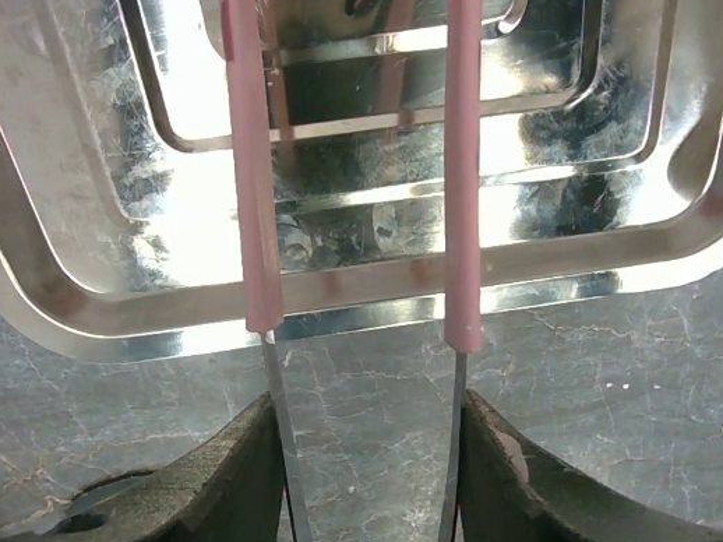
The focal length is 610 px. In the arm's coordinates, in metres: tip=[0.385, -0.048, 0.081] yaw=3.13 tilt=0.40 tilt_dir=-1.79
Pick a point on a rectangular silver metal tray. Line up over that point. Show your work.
Rectangular silver metal tray: pixel (56, 85)
Spot straight below the gripper: (352, 290)
Gap right in the image ≈ -0.083 m
Gap up in the image ≈ 0.067 m
Image right, in the arm's axes = (cos(yaw), sin(yaw)) = (cos(3.13), sin(3.13)) = (-1.000, 0.012)
Image up, in the arm's axes = (-sin(yaw), cos(yaw)) = (-0.012, -1.000)
Move = gap right × image right + gap up × image up = -0.083 × (-1.000, 0.012) + 0.067 × (-0.012, -1.000) = (0.082, -0.068) m
Target = tip + move = (0.385, -0.048) + (0.082, -0.068) = (0.467, -0.116) m
Distance to move = √(0.082² + (-0.068)²) = 0.107 m
Already lined up (within 0.02 m)? 0.107 ≥ 0.02, so no
